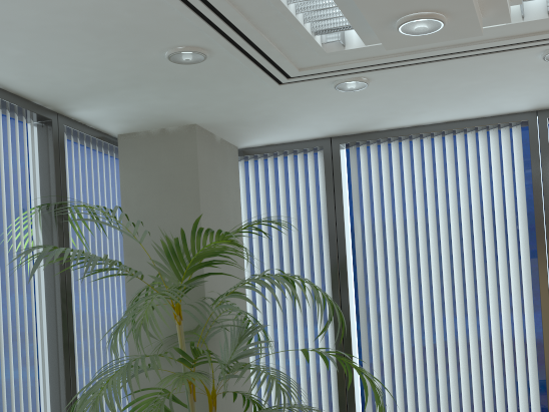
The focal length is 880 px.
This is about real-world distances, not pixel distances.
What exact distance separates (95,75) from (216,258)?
5.62 feet

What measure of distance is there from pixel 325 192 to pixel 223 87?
167 centimetres

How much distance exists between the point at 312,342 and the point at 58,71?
286cm

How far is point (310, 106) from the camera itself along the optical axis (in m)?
5.95

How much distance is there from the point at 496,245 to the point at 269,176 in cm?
184

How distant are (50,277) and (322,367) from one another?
2.22 m

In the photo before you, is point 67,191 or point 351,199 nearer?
point 67,191

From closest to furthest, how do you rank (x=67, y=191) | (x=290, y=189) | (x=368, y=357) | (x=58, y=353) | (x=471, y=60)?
(x=471, y=60) → (x=58, y=353) → (x=67, y=191) → (x=368, y=357) → (x=290, y=189)

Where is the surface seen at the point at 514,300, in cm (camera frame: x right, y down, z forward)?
(174, 68, 629)

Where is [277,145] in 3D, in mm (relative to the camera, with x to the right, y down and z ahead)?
(23, -454, 6923)

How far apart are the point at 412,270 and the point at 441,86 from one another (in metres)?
1.53

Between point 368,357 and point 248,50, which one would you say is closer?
point 248,50

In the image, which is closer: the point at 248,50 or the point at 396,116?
the point at 248,50

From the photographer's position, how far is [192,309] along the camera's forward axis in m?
6.05

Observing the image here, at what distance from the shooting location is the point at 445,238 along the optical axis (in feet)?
21.3

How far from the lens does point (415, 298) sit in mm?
6518

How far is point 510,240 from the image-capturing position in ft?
20.9

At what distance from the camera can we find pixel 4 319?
522 centimetres

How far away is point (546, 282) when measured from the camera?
6.12 meters

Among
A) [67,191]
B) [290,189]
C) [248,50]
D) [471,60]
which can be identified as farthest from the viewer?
[290,189]

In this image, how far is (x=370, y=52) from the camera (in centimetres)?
495

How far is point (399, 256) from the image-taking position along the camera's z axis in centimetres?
662

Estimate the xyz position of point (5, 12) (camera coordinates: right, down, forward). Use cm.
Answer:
(-121, -86, 419)
